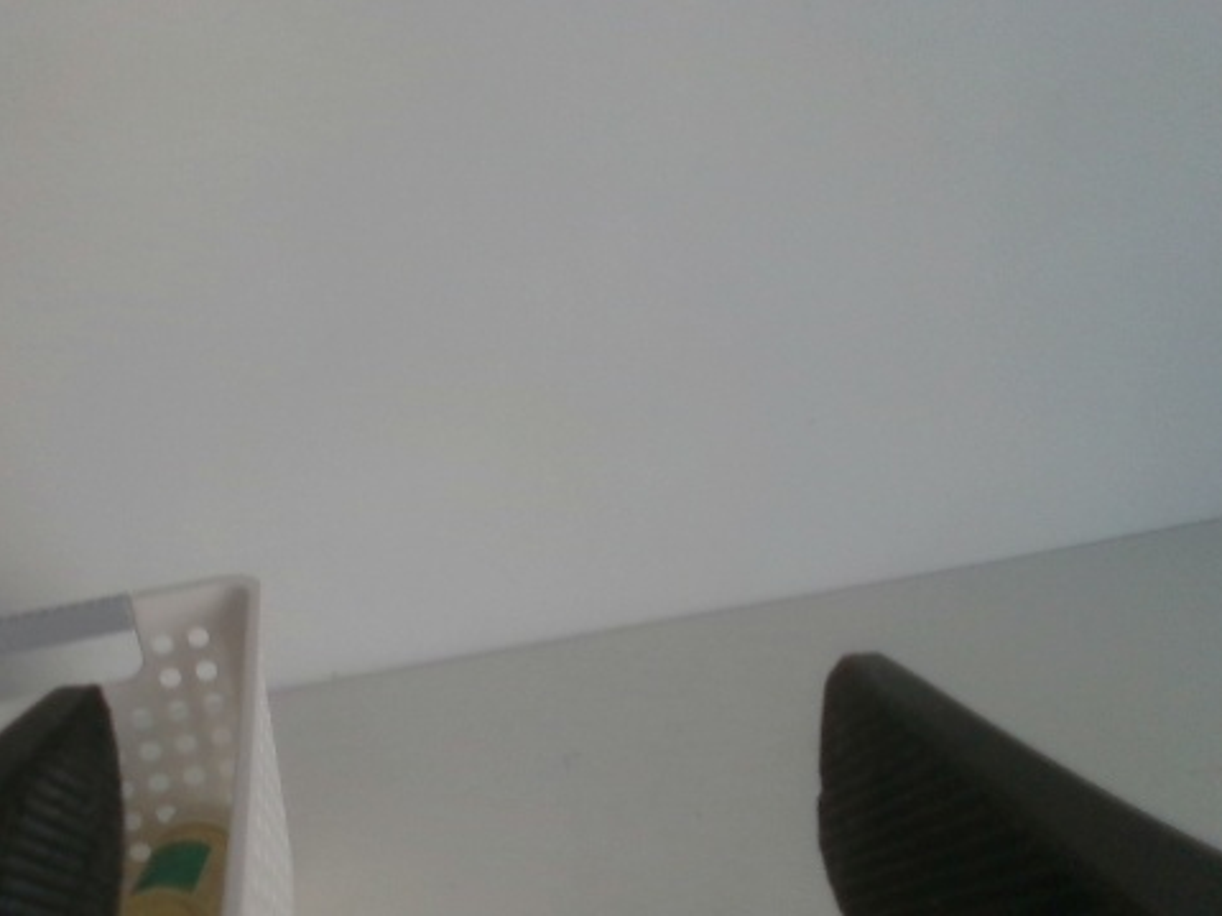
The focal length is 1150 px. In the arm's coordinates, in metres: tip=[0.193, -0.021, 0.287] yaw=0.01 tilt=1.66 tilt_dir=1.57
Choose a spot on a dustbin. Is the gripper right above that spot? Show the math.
Dustbin: at (179, 687)
Where the gripper would land: below the image
Gap right in the image ≈ -0.138 m
Gap up in the image ≈ 0.335 m
Image right, in the arm's axes = (cos(yaw), sin(yaw)) = (cos(0.01), sin(0.01)) = (1.000, 0.010)
Image up, in the arm's axes = (-sin(yaw), cos(yaw)) = (-0.010, 1.000)
Move = gap right × image right + gap up × image up = -0.138 × (1.000, 0.010) + 0.335 × (-0.010, 1.000) = (-0.141, 0.334) m
Goal = tip + move = (0.193, -0.021) + (-0.141, 0.334) = (0.052, 0.313) m
Distance to move = √((-0.141)² + 0.334²) = 0.363 m
Lined up (within 0.02 m)? 0.363 ≥ 0.02, so no
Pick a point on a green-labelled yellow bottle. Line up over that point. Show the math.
Green-labelled yellow bottle: at (174, 873)
Where the gripper would land: below the image
Gap right in the image ≈ -0.137 m
Gap up in the image ≈ 0.278 m
Image right, in the arm's axes = (cos(yaw), sin(yaw)) = (cos(0.01), sin(0.01)) = (1.000, 0.010)
Image up, in the arm's axes = (-sin(yaw), cos(yaw)) = (-0.010, 1.000)
Move = gap right × image right + gap up × image up = -0.137 × (1.000, 0.010) + 0.278 × (-0.010, 1.000) = (-0.140, 0.277) m
Goal = tip + move = (0.193, -0.021) + (-0.140, 0.277) = (0.053, 0.256) m
Distance to move = √((-0.140)² + 0.277²) = 0.310 m
Already lined up (within 0.02 m)? 0.310 ≥ 0.02, so no
